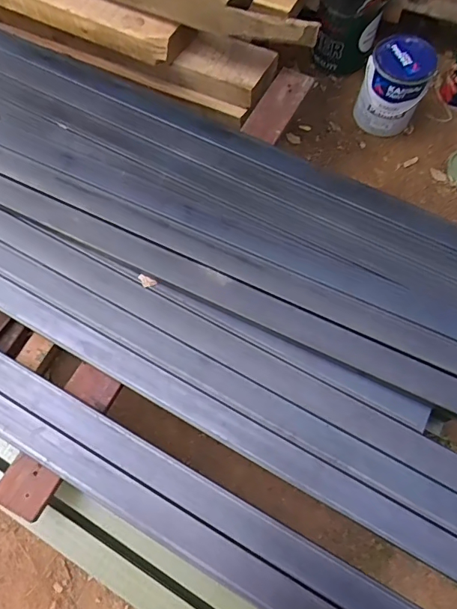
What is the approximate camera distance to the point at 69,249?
34.16 inches

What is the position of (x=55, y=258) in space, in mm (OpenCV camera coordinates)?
(-338, -90, 868)

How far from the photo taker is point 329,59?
4.410 feet

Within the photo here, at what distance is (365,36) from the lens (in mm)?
1266

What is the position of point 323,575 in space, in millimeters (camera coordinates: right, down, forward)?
(144, 413, 674)

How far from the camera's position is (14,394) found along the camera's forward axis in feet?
2.58

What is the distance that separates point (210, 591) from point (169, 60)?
1183 millimetres

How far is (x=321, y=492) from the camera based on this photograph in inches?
27.91

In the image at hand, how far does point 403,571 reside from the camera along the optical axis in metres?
0.91

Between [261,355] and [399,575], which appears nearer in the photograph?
[261,355]

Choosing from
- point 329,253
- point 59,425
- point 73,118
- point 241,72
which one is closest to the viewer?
point 59,425

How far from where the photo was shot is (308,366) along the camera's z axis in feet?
2.56

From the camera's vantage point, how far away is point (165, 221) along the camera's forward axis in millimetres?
874

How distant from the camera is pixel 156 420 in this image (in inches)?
40.21

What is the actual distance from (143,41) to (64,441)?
95.7 cm

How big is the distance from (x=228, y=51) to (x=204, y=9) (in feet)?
0.47

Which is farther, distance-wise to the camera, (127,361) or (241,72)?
(241,72)

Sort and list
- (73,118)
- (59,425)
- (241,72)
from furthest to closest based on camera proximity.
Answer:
(241,72)
(73,118)
(59,425)

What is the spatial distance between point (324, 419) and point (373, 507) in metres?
0.15

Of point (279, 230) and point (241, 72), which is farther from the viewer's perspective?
point (241, 72)

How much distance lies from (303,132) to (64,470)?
109.4 centimetres

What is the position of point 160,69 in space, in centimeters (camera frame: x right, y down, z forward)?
(-17.8, -61.8, 116.6)

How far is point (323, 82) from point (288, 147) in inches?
10.69
